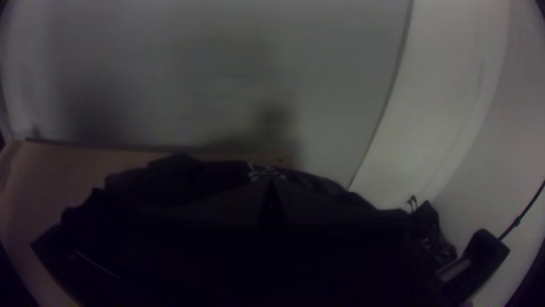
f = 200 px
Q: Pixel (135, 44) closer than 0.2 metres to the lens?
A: No
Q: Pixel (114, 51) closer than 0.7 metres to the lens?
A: Yes
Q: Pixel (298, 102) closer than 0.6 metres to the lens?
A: Yes
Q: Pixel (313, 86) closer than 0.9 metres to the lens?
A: Yes
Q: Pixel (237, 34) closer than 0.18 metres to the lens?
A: No
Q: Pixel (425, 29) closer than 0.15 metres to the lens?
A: No
